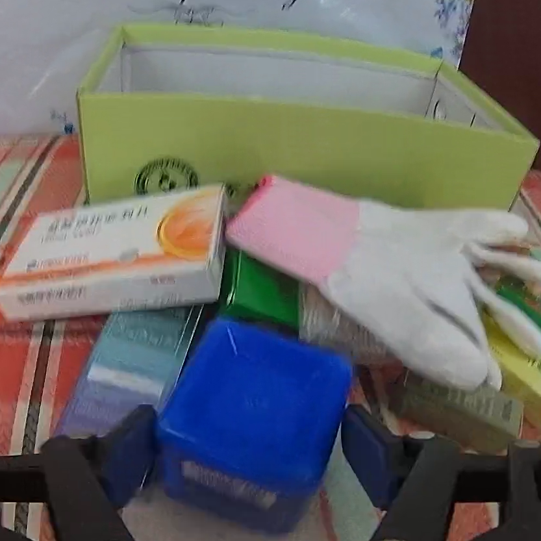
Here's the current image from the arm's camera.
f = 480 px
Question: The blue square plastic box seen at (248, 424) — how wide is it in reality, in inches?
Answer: Somewhere near 2.0in.

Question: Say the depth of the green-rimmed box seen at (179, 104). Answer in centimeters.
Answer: Maybe 22.9cm.

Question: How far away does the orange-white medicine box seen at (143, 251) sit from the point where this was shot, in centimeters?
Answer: Close to 20.7cm.

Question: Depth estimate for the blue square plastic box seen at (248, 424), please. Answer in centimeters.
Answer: 13.8cm from the camera.

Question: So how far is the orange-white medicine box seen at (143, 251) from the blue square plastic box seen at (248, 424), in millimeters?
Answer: Best guess: 100mm.

